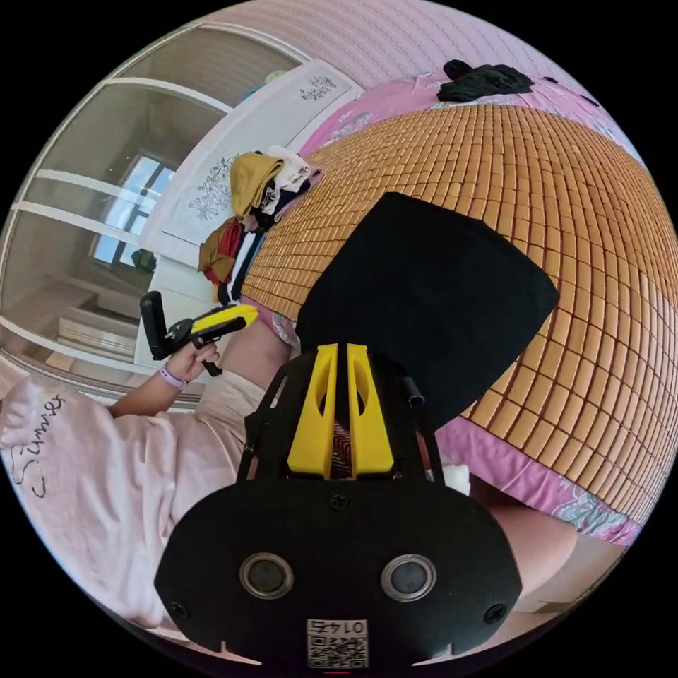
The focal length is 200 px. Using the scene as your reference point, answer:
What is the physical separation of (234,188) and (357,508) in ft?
3.377

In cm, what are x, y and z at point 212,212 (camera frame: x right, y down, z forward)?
(-70.7, -74.6, 81.9)

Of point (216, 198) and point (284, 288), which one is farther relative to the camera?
point (216, 198)

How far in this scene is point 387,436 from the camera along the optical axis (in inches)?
2.62

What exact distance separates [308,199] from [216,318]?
58.8cm

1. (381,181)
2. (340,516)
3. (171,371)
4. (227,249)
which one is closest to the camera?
(340,516)

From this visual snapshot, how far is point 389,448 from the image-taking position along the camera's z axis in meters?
0.063

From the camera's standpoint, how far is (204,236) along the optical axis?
33.38 inches

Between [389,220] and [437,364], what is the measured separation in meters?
0.245

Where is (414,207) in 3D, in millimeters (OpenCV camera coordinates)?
(122, -224, 260)

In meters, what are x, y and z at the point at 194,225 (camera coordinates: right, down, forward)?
(-0.798, -0.662, 0.793)

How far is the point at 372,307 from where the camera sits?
0.283 metres

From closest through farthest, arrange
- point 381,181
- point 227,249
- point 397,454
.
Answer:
point 397,454
point 381,181
point 227,249

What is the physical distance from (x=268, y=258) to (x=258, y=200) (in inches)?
9.40

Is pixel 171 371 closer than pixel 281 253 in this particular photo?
Yes

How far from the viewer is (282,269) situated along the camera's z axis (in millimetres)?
562

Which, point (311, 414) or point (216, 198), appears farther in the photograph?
point (216, 198)

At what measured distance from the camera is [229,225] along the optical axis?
26.04 inches

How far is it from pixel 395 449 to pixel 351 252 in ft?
1.126

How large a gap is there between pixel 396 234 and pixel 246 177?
72.8 centimetres

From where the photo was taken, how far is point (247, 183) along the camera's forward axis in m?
0.559

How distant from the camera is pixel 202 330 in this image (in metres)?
0.262

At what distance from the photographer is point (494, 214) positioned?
7.68 inches
